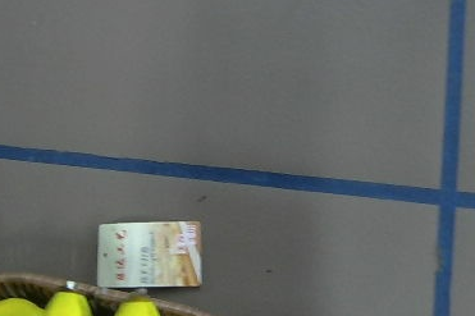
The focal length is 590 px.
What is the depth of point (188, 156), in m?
0.411
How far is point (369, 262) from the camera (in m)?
0.382
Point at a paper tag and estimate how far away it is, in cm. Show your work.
Location: (140, 253)
Opposite edges: (98, 255), (201, 253)
Apparent size = √((201 − 98)² + (255 − 253)²) = 103 px
True size ≈ 7.2 cm
Depth = focal length × true size / apparent size = 590 × 7.2 / 103 = 41.2 cm
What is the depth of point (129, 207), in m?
0.414
